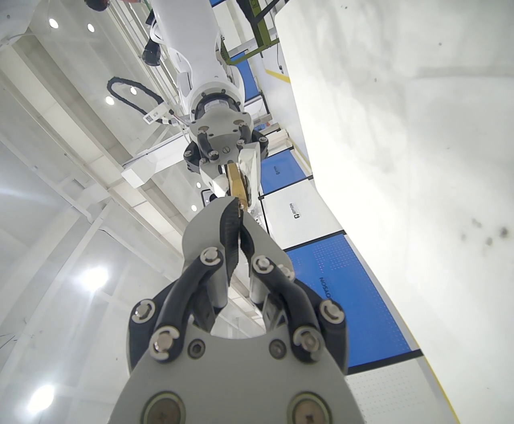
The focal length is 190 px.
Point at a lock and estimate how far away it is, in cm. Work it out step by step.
Position in the image: (234, 183)
Opposite edges: (230, 162), (241, 203)
Size in the image = √((241 − 230)² + (203 − 162)²) = 42 px
Actual size ≈ 3.7 cm
Depth = focal length × actual size / size in the image = 190 × 3.7 / 42 = 16.7 cm
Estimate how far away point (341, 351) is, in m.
0.060
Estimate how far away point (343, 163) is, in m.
0.427
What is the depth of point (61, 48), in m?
2.997
